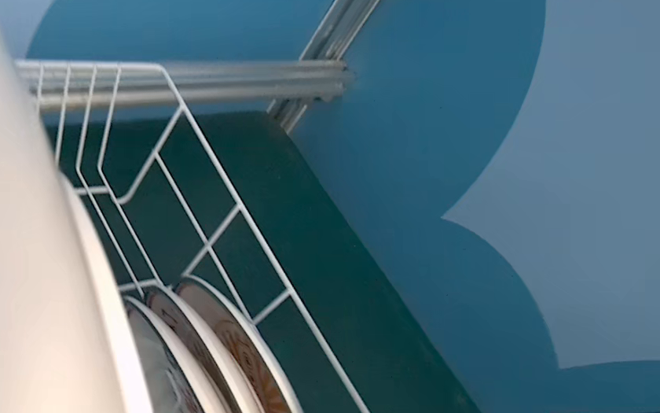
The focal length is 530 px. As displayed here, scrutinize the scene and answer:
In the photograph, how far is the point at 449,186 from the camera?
29.53 inches

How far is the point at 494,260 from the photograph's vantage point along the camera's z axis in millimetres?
730

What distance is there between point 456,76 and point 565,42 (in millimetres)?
102

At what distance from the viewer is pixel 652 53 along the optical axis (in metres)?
0.647

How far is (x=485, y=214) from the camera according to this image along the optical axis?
0.732m

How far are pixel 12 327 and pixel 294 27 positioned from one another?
28.49 inches

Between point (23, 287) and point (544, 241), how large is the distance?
69.8cm

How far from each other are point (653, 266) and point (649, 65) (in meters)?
0.176

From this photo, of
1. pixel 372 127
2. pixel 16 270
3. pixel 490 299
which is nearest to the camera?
pixel 16 270

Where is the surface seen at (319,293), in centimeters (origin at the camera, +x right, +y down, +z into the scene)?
(-1.2, 9.7, 64.6)

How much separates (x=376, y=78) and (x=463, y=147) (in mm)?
140

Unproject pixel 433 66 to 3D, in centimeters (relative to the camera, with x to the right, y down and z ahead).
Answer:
(10.6, -14.1, 75.0)

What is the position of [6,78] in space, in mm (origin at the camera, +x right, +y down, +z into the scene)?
(-46, -18, 73)

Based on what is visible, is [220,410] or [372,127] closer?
[220,410]

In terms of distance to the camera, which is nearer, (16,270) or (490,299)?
(16,270)

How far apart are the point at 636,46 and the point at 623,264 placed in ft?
0.628

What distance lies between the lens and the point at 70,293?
0.064 m

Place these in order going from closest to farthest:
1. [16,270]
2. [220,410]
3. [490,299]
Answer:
1. [16,270]
2. [220,410]
3. [490,299]

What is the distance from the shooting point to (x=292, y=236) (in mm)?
682

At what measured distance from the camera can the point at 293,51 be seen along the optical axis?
782 millimetres

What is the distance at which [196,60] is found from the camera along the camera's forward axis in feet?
2.158

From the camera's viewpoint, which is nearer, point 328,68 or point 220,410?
point 220,410

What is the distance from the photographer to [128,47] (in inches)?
22.34
